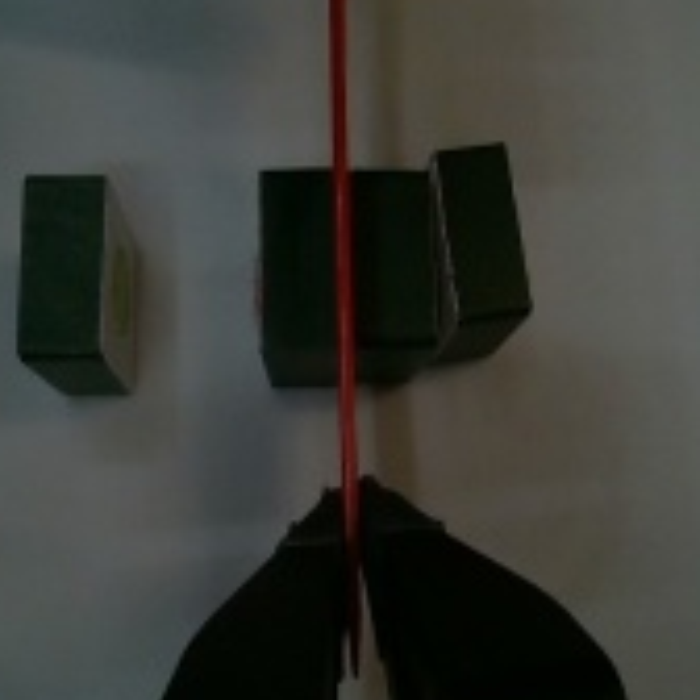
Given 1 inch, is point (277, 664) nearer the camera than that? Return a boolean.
false
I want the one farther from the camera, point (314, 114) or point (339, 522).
point (314, 114)
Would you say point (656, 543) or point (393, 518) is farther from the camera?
point (656, 543)
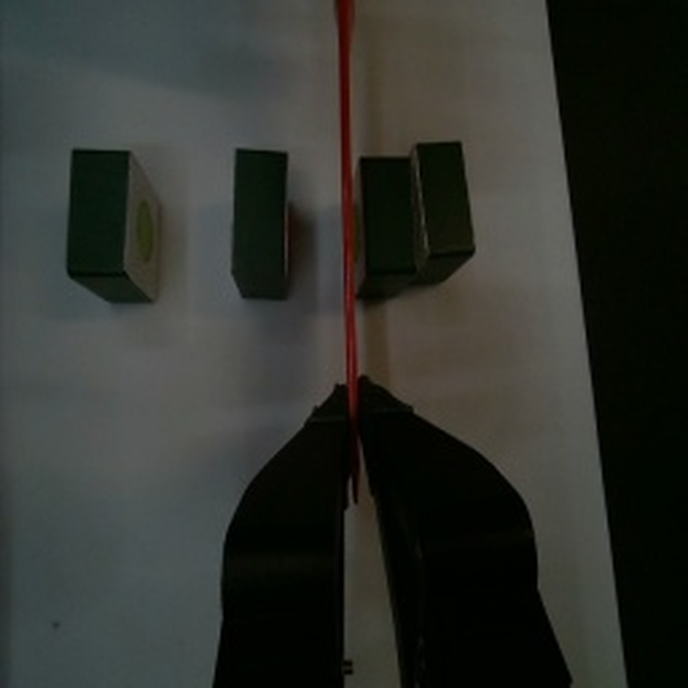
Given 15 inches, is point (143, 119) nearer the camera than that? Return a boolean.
true
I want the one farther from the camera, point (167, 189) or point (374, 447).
point (167, 189)
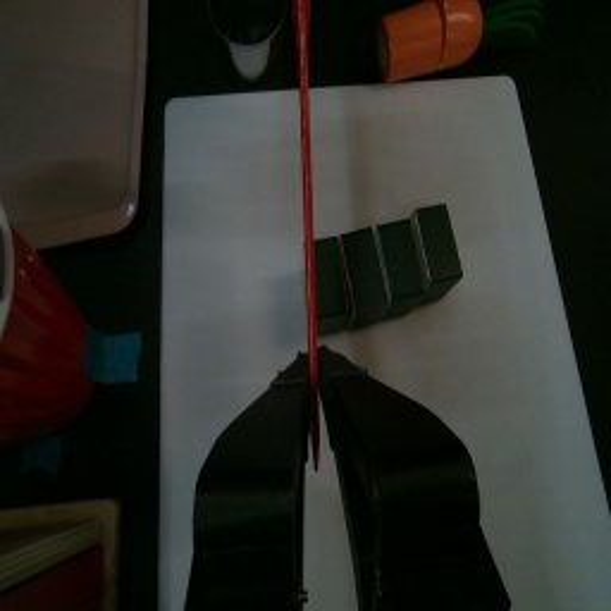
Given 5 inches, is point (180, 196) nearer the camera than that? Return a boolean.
false
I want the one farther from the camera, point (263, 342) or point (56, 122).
point (56, 122)
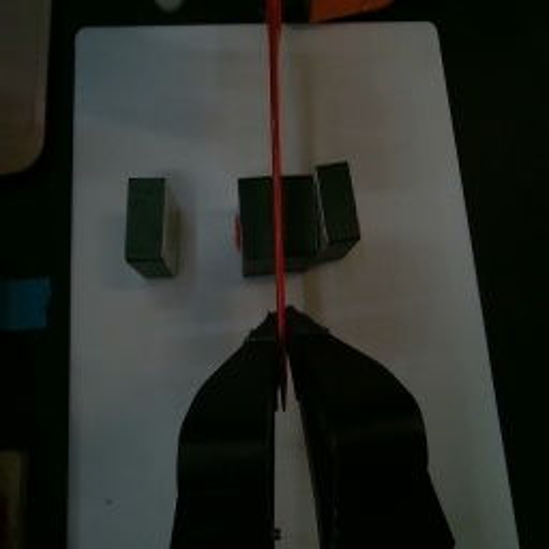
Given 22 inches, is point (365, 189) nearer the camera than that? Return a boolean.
true
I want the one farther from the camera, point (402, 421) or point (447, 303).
point (447, 303)
